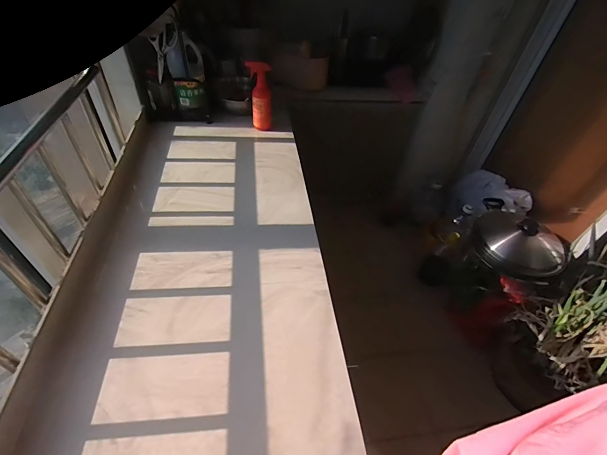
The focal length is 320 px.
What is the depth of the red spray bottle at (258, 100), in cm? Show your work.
Edge pixels: (258, 61), (259, 130)
Real span ≈ 24.5 cm
Apparent span = sqrt((259 - 258)^2 + (130 - 61)^2) = 69 px
Distance from the camera = focal length * real span / apparent span = 320 * 24.5 / 69 = 113.6 cm
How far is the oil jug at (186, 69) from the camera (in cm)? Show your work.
Edge pixels: (176, 27), (197, 120)
Real span ≈ 34.3 cm
Apparent span = sqrt((197 - 176)^2 + (120 - 27)^2) = 95 px
Distance from the camera = focal length * real span / apparent span = 320 * 34.3 / 95 = 115.5 cm
